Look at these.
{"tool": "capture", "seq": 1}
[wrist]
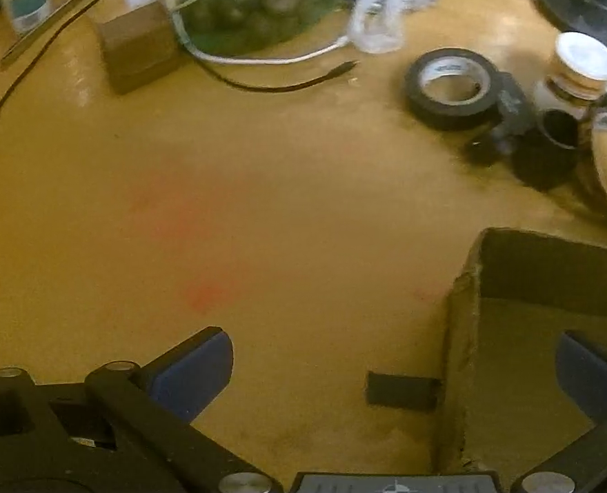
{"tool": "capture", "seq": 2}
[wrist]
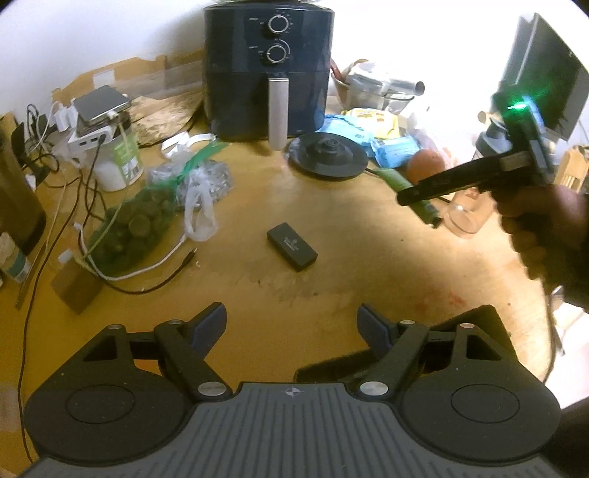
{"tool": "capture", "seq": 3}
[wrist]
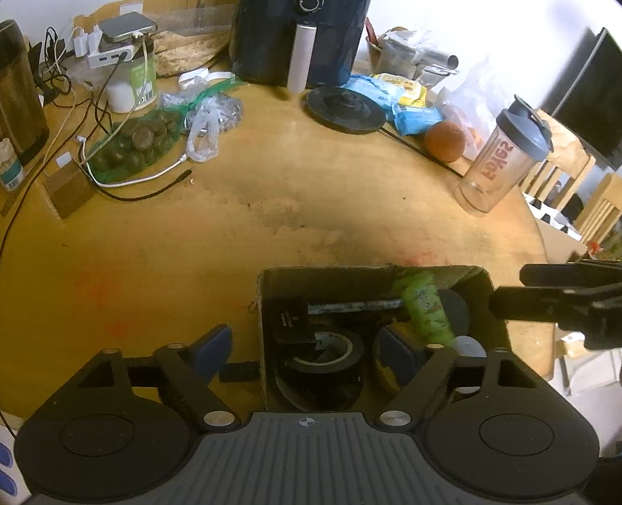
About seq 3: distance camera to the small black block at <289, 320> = 9.4 inches
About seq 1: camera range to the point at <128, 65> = 14.2 inches
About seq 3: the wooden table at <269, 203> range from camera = 14.4 inches
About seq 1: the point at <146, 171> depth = 13.6 inches
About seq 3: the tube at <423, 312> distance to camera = 9.5 inches
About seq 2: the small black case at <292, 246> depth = 14.0 inches
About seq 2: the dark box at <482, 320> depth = 10.1 inches
